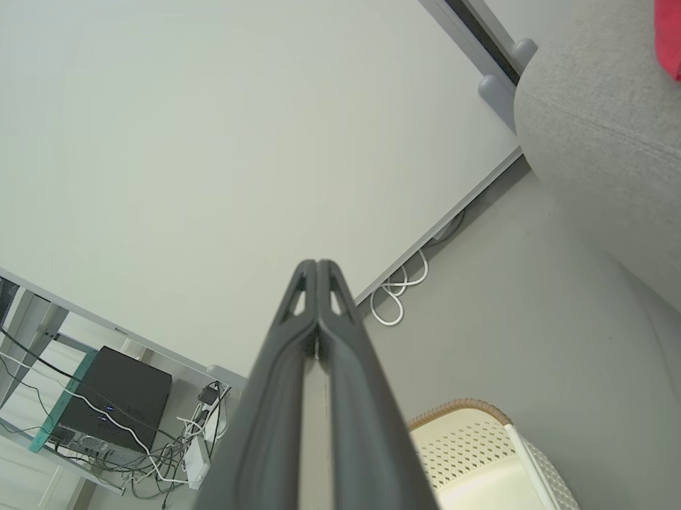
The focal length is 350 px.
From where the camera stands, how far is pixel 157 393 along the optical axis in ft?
6.67

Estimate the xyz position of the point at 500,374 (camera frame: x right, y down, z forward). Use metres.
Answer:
(0.263, 0.198, 0.585)

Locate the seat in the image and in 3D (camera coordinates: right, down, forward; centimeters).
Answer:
(648,162), at (20.0, -6.0, 22.8)

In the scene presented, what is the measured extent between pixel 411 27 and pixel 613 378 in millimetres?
610

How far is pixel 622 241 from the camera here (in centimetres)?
31.0

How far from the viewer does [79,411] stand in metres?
1.46

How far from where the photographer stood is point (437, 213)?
2.574ft

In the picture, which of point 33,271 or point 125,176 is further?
point 33,271

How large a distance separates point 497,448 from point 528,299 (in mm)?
264

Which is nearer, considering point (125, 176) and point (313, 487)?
point (125, 176)

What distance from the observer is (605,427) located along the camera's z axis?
0.44 m

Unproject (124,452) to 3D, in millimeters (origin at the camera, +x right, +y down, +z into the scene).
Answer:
(-1009, 925, 1535)

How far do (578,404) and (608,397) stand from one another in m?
0.04

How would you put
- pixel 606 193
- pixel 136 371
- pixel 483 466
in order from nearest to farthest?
pixel 606 193, pixel 483 466, pixel 136 371

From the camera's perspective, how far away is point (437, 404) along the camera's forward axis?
0.64m

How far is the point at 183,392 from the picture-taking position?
6.269 ft

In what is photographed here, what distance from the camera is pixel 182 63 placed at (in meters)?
0.57

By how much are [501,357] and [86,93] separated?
0.85 meters
